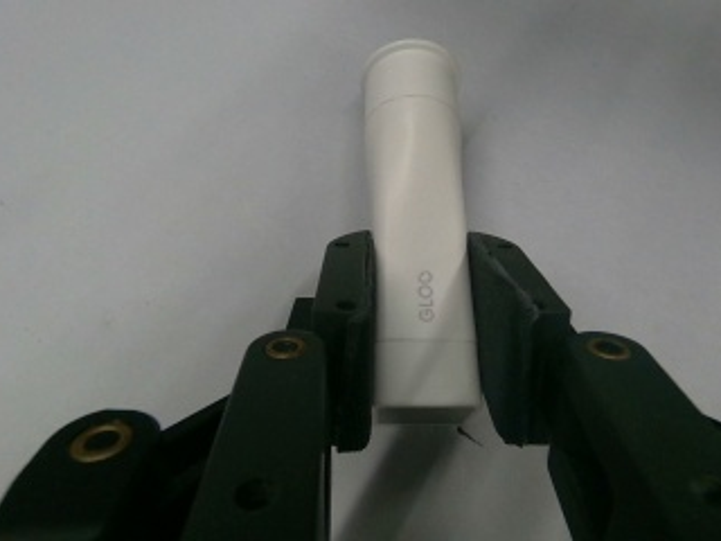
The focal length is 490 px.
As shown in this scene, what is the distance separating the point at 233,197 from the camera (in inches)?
5.09

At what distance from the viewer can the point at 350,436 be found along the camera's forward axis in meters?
0.08

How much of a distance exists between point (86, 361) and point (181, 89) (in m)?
0.09

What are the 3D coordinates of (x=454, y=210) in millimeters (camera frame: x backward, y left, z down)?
(-100, -19, -12)

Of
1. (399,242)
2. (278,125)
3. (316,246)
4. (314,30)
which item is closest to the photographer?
(399,242)

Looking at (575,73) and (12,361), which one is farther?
(575,73)

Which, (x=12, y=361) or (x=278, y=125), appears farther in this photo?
(x=278, y=125)

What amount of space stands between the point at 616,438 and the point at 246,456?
0.135 ft

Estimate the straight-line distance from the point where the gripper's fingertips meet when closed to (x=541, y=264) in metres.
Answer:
0.03

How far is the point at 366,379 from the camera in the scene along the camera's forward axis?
3.11 inches

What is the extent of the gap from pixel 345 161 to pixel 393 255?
0.05 m

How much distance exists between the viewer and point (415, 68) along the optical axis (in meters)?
0.11

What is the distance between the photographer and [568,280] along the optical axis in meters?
0.12

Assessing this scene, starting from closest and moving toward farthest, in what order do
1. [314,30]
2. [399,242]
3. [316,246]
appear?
[399,242]
[316,246]
[314,30]

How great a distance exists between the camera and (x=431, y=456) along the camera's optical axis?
0.339 ft

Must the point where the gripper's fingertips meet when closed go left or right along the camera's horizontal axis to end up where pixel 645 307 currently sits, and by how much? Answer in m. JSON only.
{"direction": "right", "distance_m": 0.055}

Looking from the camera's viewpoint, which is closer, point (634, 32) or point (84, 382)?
point (84, 382)

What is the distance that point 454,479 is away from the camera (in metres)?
0.10

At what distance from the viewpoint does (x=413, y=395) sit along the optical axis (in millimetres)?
85

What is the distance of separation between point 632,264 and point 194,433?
0.11m

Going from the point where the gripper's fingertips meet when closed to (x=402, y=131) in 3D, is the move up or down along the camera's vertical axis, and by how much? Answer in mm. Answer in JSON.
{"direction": "up", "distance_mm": 31}

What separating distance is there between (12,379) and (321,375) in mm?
77

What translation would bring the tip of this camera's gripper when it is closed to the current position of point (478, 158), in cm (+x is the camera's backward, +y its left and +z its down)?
(-2.8, -1.9, -3.4)

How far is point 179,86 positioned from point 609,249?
13.2cm

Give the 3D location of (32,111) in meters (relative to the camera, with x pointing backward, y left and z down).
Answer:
(-0.142, 0.092, -0.045)

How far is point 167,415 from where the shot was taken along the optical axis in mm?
101

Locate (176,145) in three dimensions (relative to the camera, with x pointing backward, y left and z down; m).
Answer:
(-0.137, 0.050, -0.035)
